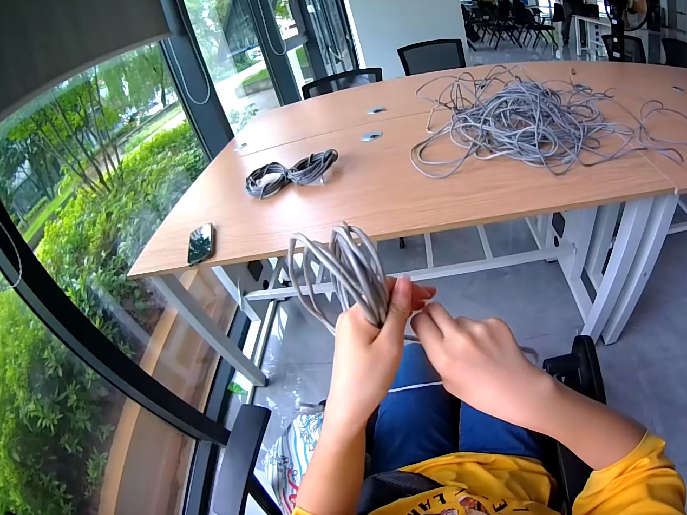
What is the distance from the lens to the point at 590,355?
42.1 cm

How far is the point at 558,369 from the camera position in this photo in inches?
18.00

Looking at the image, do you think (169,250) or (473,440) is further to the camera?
(169,250)

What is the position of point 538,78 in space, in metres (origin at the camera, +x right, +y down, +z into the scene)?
(0.748, -0.707, 1.011)

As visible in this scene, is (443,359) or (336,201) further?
(336,201)

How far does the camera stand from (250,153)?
1.191 metres

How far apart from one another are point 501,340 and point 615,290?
2.820 ft

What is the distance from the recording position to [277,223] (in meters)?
0.760

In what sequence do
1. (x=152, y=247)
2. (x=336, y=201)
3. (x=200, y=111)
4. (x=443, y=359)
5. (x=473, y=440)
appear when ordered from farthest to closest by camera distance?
1. (x=200, y=111)
2. (x=152, y=247)
3. (x=336, y=201)
4. (x=473, y=440)
5. (x=443, y=359)

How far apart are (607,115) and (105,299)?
2004 millimetres

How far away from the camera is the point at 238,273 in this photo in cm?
124.1

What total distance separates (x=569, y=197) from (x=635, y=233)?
0.936 ft

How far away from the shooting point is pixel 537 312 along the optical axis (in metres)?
1.261

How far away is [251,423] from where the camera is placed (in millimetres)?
529

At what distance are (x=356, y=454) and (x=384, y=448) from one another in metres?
0.330

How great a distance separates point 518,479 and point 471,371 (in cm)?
30.4

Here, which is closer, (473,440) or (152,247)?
(473,440)

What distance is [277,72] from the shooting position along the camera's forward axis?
7.314 ft

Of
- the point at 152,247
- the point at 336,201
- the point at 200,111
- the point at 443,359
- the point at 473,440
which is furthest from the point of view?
the point at 200,111

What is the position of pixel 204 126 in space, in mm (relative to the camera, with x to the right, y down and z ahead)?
(-668, -591, 1379)

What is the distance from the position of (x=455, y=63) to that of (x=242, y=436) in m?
2.407

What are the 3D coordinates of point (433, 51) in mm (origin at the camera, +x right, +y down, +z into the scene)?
(575, -1413, 1904)

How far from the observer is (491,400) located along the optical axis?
0.225 m
